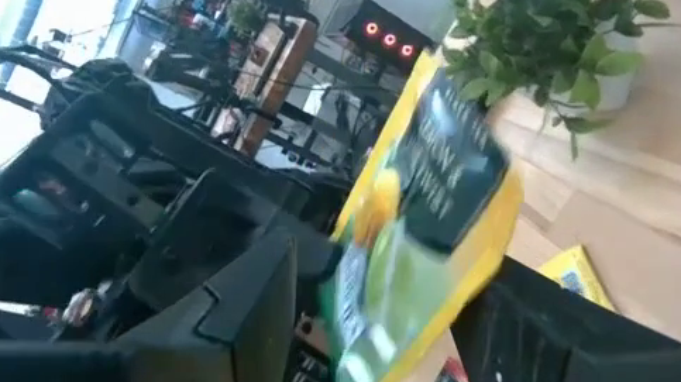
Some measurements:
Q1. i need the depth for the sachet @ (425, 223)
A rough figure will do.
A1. 10 centimeters

